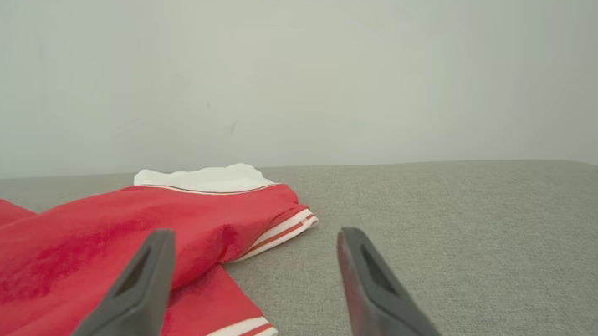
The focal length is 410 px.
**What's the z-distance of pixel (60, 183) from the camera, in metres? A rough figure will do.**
0.43 m

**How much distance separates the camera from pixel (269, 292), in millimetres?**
262 mm

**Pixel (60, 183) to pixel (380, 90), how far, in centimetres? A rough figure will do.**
41 cm

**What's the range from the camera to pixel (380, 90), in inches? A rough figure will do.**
22 in

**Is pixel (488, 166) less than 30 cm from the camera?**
No

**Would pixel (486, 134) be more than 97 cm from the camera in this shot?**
No

